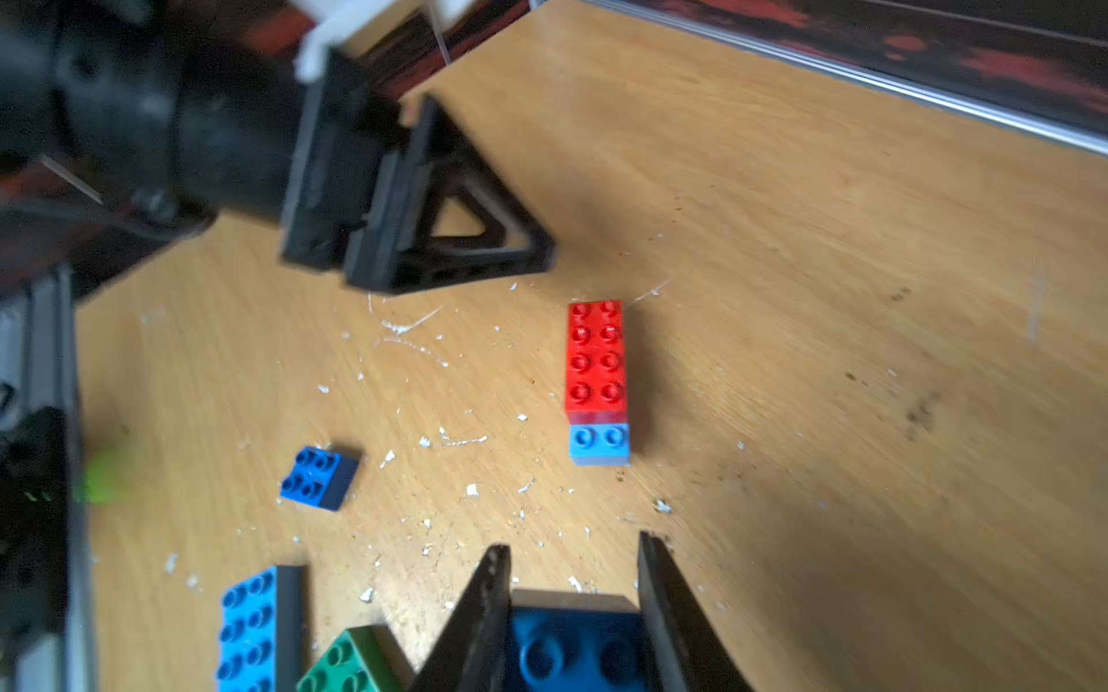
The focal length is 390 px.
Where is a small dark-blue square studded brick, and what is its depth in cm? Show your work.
Location: (321, 477)
Edges: (292, 469), (348, 487)
Apparent size = √((348 − 292)² + (487 − 469)²) = 59 px
Actual size ≈ 3.7 cm
Depth = focal length × actual size ÷ apparent size = 390 × 3.7 ÷ 59 = 24.5 cm
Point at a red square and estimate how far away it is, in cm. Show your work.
Location: (594, 342)
Edges: (593, 302), (596, 423)
Apparent size = √((596 − 593)² + (423 − 302)²) = 121 px
Actual size ≈ 6.4 cm
Depth = focal length × actual size ÷ apparent size = 390 × 6.4 ÷ 121 = 20.6 cm
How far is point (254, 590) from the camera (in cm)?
22.2
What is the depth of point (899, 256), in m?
0.265
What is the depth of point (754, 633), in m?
0.185
